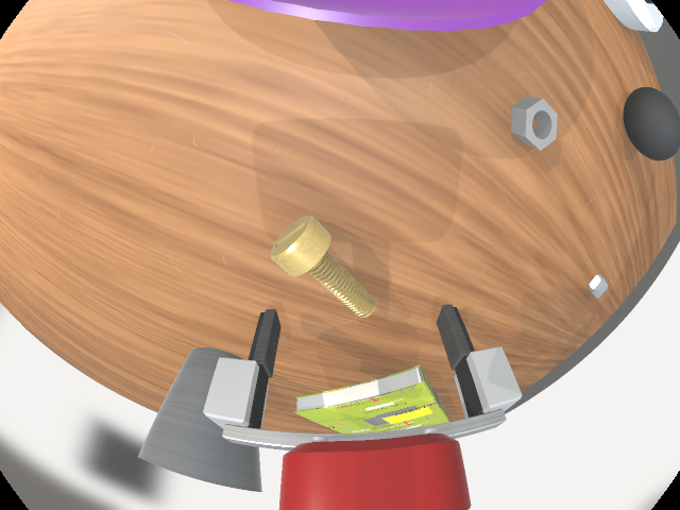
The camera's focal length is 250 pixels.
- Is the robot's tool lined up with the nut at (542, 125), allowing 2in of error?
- No
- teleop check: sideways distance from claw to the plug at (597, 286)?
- Roughly 21cm right for the plug at (597, 286).
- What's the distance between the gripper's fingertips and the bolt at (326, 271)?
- The gap is 4cm.
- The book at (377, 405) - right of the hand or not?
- Yes
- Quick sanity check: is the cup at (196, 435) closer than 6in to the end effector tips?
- Yes
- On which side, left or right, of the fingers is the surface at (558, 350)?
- Going by the photo, right.
